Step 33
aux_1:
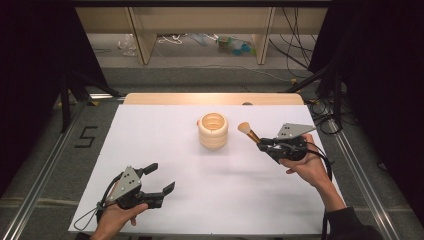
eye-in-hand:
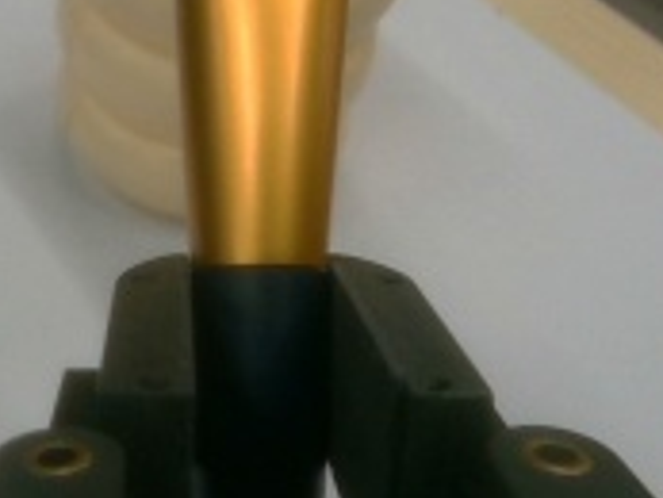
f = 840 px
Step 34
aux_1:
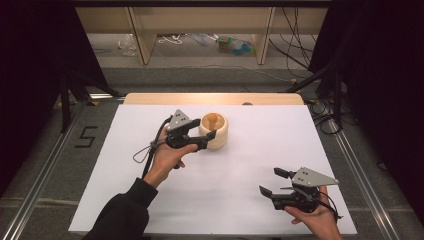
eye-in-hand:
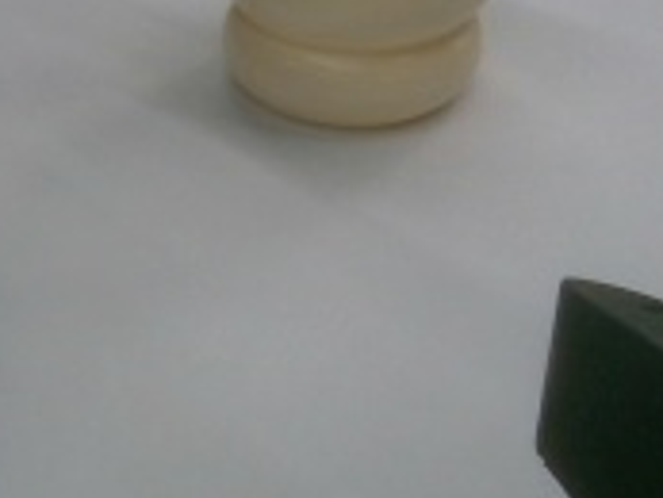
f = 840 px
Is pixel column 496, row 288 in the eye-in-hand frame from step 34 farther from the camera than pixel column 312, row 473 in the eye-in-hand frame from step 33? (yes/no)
yes

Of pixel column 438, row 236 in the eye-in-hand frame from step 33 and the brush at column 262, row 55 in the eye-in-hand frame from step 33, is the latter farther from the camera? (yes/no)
no

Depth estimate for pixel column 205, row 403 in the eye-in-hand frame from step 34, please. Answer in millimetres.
approx. 227 mm

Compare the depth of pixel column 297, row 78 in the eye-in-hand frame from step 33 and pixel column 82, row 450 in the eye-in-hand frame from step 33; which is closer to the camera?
pixel column 82, row 450 in the eye-in-hand frame from step 33

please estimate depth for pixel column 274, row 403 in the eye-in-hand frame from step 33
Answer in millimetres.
approx. 89 mm

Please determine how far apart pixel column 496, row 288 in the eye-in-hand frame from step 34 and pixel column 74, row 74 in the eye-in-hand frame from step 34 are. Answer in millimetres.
approx. 202 mm

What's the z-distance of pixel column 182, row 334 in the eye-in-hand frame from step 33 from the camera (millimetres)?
approx. 78 mm

